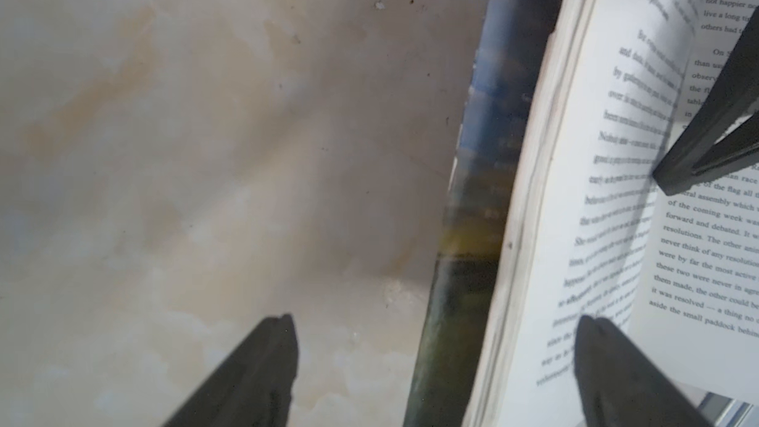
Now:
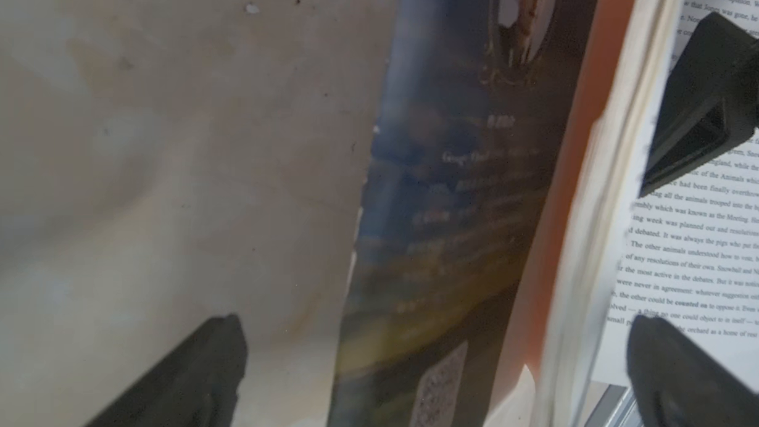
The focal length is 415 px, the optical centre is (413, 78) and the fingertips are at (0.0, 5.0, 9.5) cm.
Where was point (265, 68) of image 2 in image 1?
[386, 49]
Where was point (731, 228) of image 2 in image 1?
out of view
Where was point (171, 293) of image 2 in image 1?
[309, 215]
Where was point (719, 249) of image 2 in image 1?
out of view
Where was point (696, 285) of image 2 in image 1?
out of view
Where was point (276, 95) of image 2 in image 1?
[392, 71]
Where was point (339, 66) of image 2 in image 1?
[440, 53]
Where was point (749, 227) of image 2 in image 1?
out of view
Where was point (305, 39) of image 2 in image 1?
[416, 29]
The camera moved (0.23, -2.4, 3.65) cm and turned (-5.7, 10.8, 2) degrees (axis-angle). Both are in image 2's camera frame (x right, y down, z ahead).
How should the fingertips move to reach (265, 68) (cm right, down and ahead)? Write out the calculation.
Match in image 1: (386, 49)
Lens distortion: small
Without the rotation = (386, 49) rotated by (5.7, -10.8, -2) degrees = (303, 8)
Shift in y = 8 - 68 = -60 px
Pixels from centre = 8 - 78 = -70 px
Depth = (focal length * move down - pixels from centre * move ahead) / shift = (415 * (-2.4) - (-70) * 3.65) / (-60) = (-996 - (-255.5)) / (-60) = -740.5 / (-60) = 12.3 cm
Right of the camera = (x - centre x) * depth / focal length = (265 - 413) * 12.3 / 415 = -4.4 cm
Down from the camera = (y - centre y) * depth / focal length = (68 - 78) * 12.3 / 415 = -0.3 cm
From the fingertips = (right, down, depth) - fingertips = (-4.4, -0.3, 12.3) - (0.0, 5.0, 9.5) = (-4.4, -5.3, 2.8) cm
Between the fingers? no
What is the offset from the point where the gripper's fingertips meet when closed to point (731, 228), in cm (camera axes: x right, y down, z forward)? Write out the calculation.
Match in image 1: out of view, so can't triangulate
Depth ~ 21.0 cm
Right of the camera ~ 16.1 cm
Down from the camera ~ 7.1 cm
From the fingertips = (right, down, depth) - fingertips = (16.1, 7.1, 21.0) - (0.0, 5.0, 9.5) = (16.1, 2.1, 11.5) cm
Between the fingers? no
